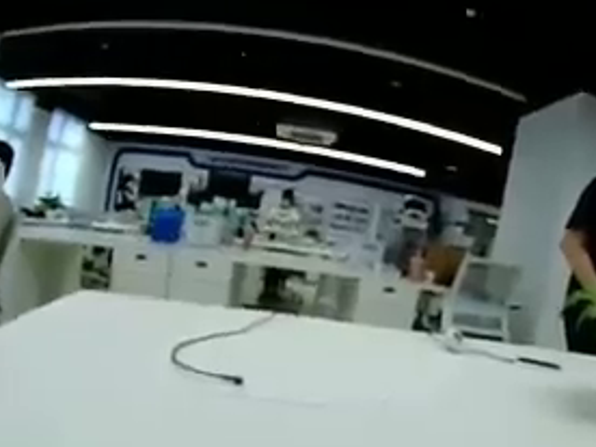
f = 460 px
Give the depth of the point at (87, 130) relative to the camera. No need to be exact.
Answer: 17 feet.
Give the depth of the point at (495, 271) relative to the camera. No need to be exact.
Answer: 9 feet.
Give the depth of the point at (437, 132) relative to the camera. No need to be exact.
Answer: 16 feet.
